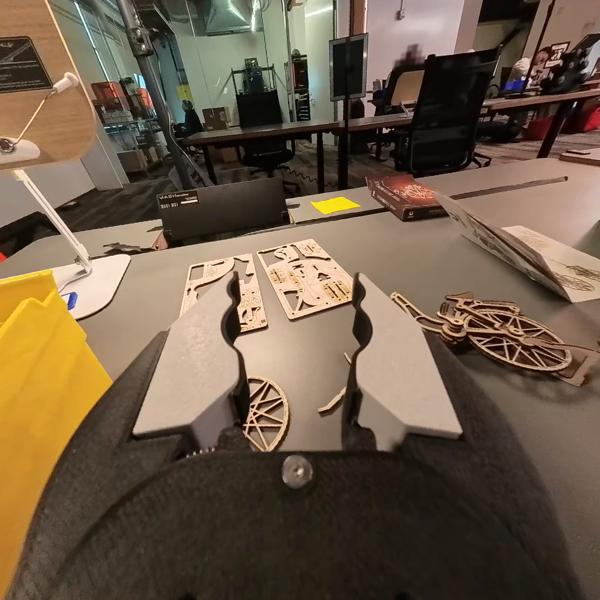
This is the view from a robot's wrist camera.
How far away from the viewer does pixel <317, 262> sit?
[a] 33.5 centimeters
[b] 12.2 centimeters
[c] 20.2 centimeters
a
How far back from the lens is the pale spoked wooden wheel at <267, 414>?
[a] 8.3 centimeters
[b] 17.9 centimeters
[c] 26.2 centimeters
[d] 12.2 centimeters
b
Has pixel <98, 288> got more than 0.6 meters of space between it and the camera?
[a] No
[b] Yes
a
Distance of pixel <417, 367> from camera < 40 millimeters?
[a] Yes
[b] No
b
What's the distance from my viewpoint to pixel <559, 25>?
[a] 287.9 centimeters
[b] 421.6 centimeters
b
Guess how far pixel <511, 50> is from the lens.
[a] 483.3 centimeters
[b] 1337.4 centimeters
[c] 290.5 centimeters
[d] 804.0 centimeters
a
